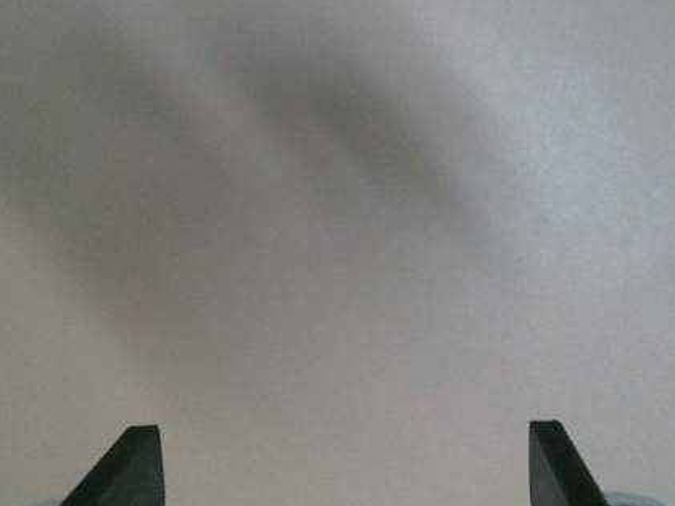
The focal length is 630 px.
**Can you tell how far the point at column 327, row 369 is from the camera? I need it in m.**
About 0.427 m

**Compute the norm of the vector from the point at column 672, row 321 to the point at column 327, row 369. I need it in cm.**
About 22.4 cm

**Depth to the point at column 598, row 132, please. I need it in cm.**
About 36.1 cm

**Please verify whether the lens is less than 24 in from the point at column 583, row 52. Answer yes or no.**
Yes

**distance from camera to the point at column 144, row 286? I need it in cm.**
About 43.8 cm

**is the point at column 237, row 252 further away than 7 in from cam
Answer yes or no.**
Yes

